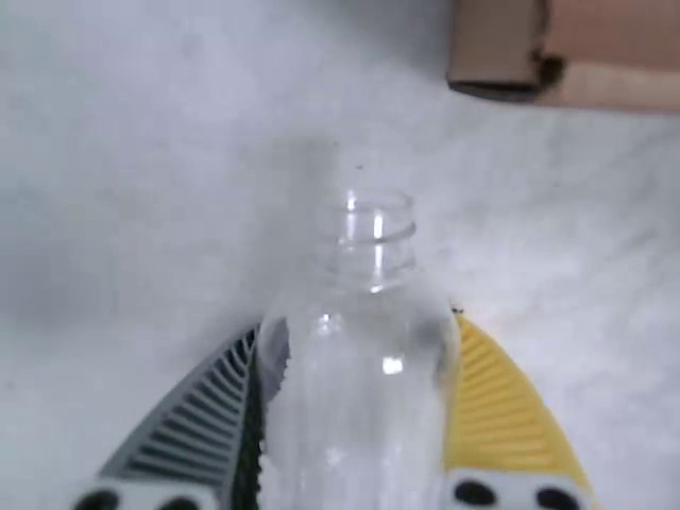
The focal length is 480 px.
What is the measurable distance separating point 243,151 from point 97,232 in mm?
42

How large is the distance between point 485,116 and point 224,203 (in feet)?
0.206

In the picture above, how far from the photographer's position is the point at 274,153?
11.0cm

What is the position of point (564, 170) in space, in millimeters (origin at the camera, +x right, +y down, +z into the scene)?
(51, -20, 110)

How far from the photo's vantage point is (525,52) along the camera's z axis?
55 millimetres

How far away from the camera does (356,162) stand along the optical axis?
0.110m

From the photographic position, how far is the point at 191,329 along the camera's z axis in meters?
0.125

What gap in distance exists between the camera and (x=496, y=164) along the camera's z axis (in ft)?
0.361

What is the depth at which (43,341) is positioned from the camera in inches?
5.01

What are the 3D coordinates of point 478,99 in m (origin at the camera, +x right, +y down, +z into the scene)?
(0.030, -0.035, 0.106)

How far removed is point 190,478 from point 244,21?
0.094 metres

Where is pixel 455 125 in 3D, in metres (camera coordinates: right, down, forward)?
(0.025, -0.030, 0.107)

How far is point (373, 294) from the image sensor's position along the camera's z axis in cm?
13.6

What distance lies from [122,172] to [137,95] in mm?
18

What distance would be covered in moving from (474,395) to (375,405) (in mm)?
25

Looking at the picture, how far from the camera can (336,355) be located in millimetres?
128

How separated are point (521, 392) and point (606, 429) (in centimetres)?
3.4

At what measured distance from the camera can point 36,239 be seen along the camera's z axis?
118mm
